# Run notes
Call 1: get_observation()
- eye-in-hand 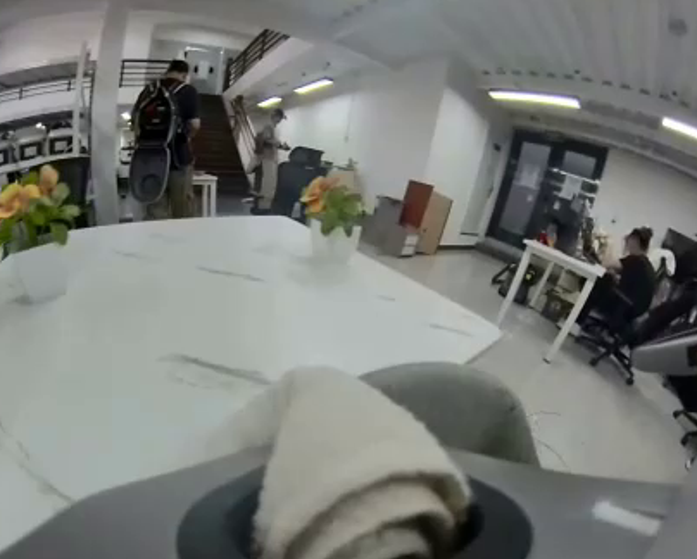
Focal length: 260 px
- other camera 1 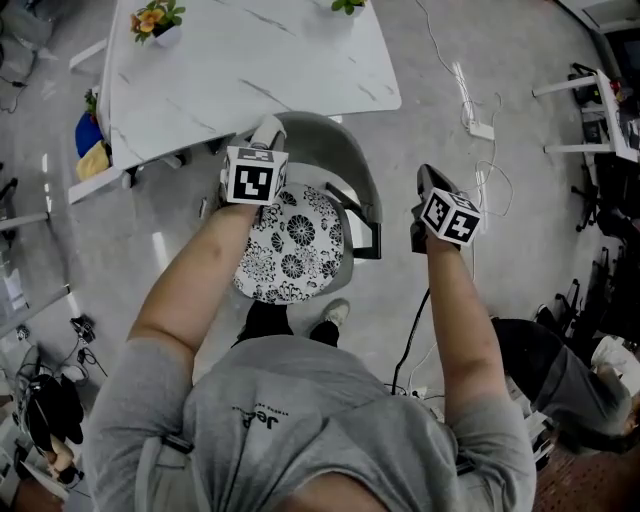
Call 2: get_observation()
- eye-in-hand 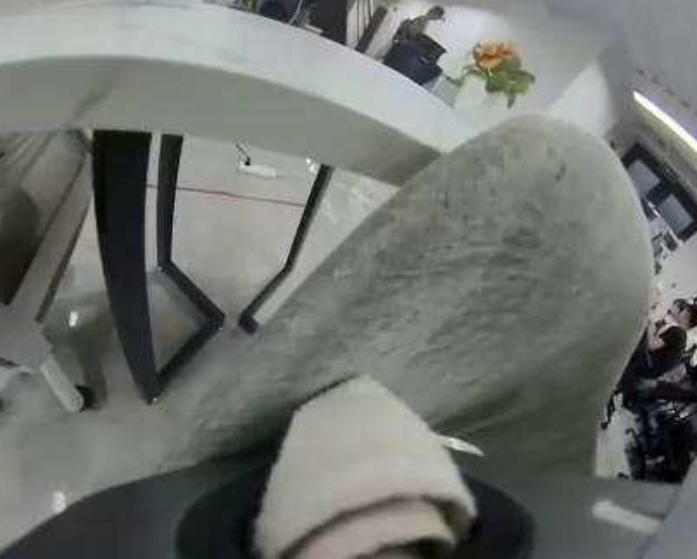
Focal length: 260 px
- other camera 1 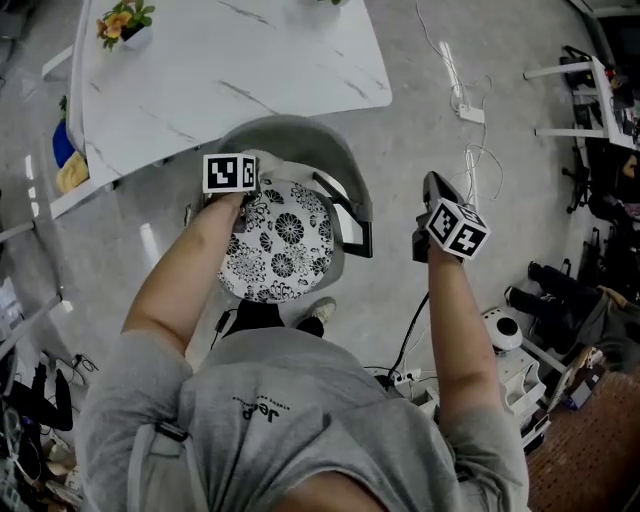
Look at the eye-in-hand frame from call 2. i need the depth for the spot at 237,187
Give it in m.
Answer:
1.20 m
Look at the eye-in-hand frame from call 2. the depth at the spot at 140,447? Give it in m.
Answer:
0.46 m
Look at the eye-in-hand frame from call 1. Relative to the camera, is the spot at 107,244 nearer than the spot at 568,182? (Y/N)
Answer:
Y
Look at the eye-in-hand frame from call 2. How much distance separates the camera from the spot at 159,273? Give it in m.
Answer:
0.75 m
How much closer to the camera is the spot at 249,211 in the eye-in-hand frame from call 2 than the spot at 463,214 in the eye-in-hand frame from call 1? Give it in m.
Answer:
3.30 m
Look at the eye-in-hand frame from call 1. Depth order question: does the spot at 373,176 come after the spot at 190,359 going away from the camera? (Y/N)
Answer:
Y
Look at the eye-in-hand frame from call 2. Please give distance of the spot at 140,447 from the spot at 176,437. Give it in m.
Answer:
0.10 m
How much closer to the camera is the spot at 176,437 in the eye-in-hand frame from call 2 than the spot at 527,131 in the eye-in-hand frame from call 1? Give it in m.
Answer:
3.88 m
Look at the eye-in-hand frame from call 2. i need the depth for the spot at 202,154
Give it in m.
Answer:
1.25 m
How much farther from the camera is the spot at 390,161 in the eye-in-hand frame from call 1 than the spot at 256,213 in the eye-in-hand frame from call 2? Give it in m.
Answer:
2.72 m
